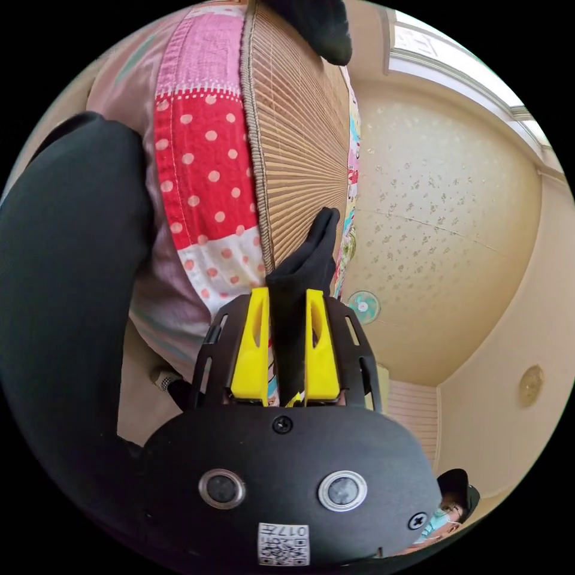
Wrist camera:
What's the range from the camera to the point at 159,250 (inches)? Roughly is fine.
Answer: Its depth is about 4 inches.
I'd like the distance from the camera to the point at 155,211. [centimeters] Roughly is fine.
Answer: I'd estimate 9 centimeters.
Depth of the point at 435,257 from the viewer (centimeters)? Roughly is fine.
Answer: Somewhere near 127 centimeters.
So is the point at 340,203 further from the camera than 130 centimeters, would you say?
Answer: No
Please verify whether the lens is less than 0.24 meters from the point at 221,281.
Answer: Yes
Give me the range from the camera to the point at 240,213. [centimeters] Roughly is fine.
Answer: That's 12 centimeters.
